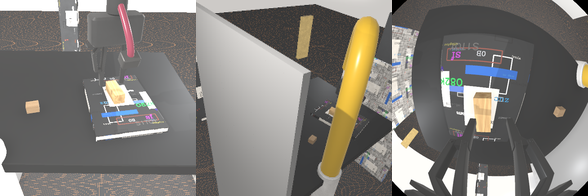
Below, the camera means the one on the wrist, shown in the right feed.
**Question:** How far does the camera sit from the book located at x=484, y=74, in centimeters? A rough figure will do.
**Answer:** ~13 cm

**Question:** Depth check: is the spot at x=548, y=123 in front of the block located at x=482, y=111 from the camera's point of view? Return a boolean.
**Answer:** false

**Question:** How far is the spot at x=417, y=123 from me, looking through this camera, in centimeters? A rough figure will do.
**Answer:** ~124 cm

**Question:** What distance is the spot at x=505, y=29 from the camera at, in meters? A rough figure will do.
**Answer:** ~0.11 m

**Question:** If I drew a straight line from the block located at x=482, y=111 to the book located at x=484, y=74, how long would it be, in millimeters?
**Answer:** ~64 mm

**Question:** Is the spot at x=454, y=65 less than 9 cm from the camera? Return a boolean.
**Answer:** false

